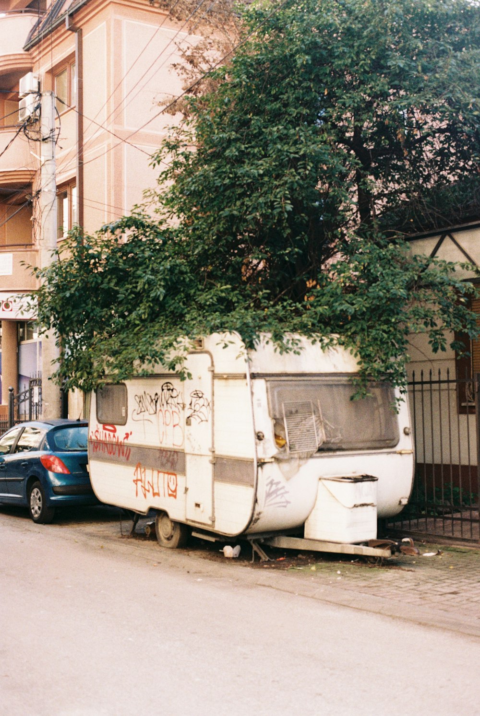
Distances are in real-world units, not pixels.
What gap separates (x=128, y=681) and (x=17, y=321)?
2166 cm

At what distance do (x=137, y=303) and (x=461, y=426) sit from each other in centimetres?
545

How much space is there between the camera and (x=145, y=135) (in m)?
21.0

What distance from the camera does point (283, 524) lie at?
27.7 feet

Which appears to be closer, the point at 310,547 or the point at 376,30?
the point at 310,547

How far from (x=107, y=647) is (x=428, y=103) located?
7878 millimetres

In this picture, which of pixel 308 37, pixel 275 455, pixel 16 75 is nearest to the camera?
pixel 275 455

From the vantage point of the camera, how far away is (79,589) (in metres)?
7.48

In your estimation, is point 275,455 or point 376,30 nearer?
point 275,455

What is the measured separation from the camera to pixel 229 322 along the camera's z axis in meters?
8.38

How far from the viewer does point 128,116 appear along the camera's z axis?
20719mm

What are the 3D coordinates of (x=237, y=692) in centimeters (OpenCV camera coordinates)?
(-2, 197, 468)

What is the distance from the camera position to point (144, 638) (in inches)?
229

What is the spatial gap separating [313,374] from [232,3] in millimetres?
13402

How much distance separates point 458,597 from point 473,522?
3917 millimetres

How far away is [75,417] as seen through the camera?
2186 centimetres

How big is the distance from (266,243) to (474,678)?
7.20 metres

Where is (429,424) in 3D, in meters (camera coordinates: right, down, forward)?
(2.98, 1.04, 12.49)

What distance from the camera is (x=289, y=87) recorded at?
10.6m

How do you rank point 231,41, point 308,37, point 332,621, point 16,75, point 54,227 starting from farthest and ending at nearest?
point 16,75 → point 231,41 → point 54,227 → point 308,37 → point 332,621

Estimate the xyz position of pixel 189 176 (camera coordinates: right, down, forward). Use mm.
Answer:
(-728, -2616, 11430)

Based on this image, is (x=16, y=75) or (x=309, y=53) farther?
(x=16, y=75)

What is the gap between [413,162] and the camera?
39.3ft
